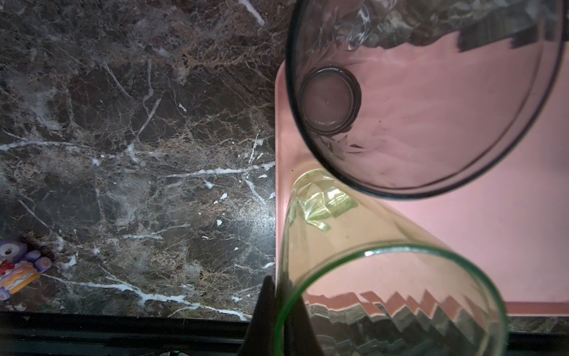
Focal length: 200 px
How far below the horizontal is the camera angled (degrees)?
75
